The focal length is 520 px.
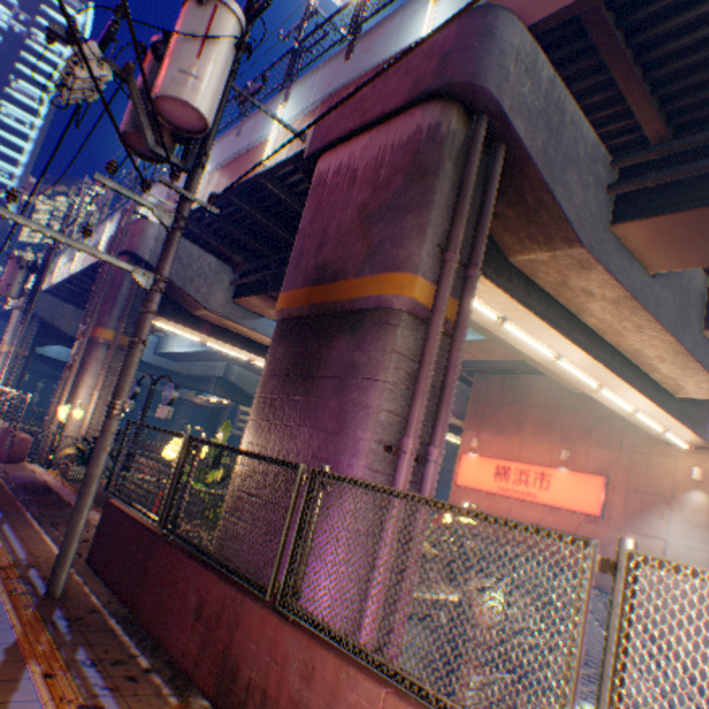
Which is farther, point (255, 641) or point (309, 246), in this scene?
point (309, 246)

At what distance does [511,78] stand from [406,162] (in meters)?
1.87

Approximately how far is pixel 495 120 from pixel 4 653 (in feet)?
28.5

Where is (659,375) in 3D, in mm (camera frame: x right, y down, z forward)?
(8140, 566, 14654)

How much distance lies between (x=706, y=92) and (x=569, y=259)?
10.1 ft

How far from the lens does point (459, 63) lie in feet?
25.0

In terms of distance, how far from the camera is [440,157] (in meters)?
7.56

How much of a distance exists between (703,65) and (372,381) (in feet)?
23.3

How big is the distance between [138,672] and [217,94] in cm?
666

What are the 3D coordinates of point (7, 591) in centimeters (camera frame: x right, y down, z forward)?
(-405, 275, 564)

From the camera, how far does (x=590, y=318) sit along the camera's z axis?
12.0 metres

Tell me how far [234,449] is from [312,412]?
2093mm

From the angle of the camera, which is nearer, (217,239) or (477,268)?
(477,268)

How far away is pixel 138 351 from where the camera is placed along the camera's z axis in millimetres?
6654

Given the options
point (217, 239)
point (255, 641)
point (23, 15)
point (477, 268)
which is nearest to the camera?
point (255, 641)

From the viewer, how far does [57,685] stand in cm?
407

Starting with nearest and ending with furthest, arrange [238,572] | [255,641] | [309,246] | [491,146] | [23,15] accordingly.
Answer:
[255,641] → [238,572] → [491,146] → [309,246] → [23,15]

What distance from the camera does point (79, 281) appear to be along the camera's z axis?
29814 millimetres

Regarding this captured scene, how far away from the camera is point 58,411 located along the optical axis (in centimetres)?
1681

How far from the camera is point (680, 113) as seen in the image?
925 cm

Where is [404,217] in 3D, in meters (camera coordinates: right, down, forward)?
(0.68, -1.95, 7.45)

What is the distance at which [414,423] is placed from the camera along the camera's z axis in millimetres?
6708

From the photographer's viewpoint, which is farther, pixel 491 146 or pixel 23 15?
pixel 23 15
